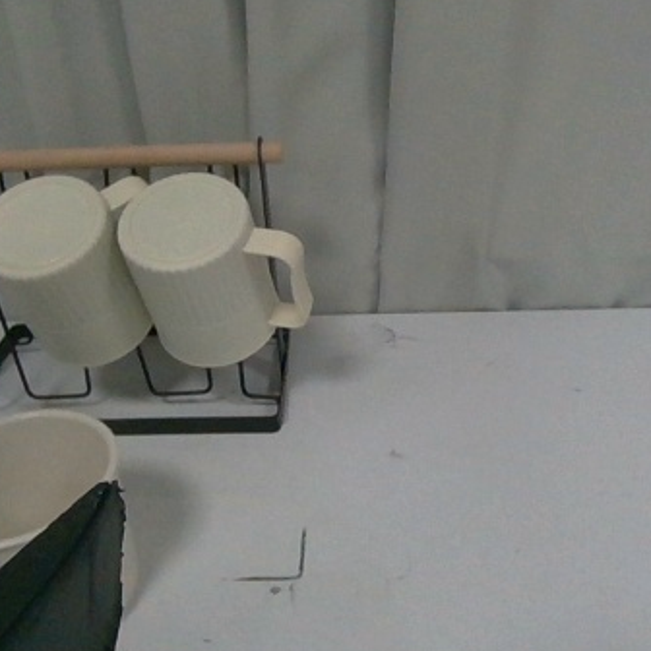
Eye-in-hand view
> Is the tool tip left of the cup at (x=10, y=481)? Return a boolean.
False
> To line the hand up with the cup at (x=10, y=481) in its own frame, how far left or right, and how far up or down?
It's 18.9 cm to the left and 21.7 cm down in the gripper's frame.
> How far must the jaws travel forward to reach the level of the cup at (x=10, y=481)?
About 23.7 cm along the axis.
